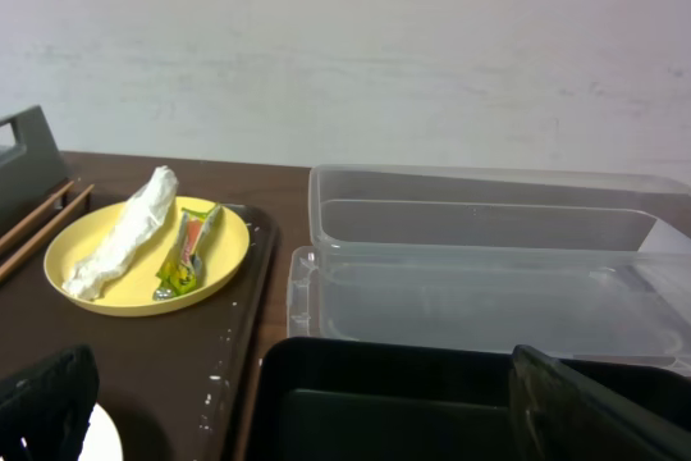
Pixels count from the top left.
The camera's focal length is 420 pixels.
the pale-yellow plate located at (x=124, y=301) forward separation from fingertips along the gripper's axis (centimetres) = 22
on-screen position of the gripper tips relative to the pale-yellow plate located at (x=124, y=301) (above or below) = below
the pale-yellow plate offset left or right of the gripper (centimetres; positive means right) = -15
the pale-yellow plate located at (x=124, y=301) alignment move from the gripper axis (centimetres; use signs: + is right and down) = (-15, 13)
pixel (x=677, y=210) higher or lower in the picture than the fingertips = higher
